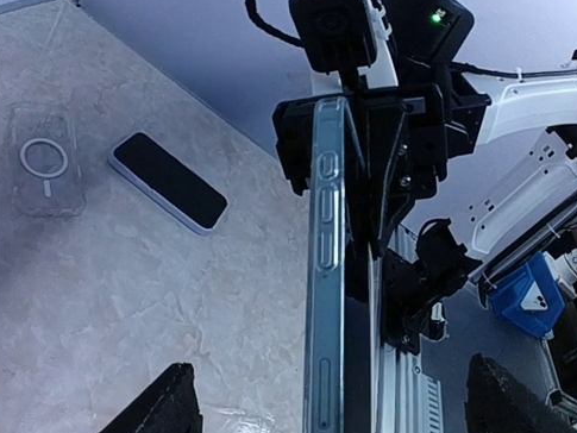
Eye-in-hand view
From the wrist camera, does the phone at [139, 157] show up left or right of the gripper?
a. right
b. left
b
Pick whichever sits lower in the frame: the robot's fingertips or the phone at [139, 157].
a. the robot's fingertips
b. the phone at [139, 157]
a
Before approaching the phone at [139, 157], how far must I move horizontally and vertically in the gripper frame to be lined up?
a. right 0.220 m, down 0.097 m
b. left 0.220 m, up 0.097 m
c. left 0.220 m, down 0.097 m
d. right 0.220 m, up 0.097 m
c
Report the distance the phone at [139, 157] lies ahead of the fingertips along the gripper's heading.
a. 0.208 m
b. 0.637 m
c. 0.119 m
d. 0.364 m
d
